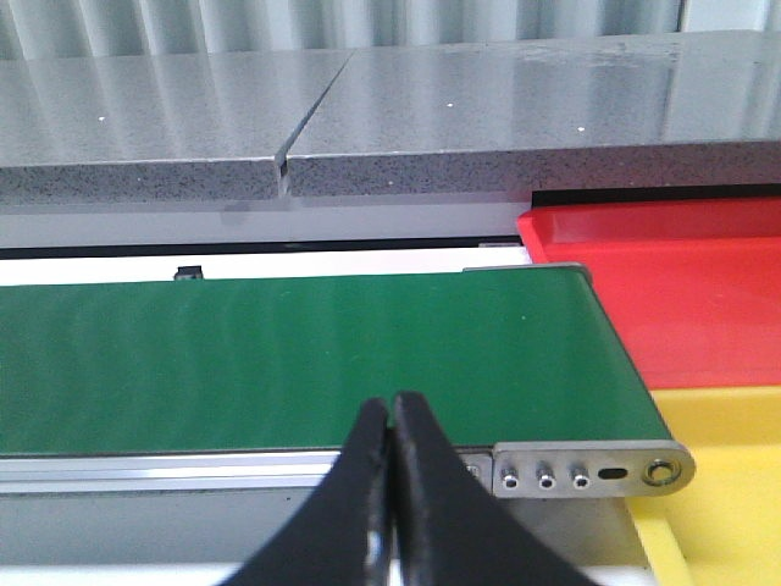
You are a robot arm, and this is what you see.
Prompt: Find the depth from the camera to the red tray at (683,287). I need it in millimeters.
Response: 481

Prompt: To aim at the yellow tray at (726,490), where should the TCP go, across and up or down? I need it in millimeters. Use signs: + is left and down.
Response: -168, 138

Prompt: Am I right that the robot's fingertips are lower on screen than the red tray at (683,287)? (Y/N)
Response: Y

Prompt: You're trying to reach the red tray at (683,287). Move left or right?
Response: right

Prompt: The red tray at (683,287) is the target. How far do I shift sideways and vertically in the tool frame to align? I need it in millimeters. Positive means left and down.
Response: -231, 104

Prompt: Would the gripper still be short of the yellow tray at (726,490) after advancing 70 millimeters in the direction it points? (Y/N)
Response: Y

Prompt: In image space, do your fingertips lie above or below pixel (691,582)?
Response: above

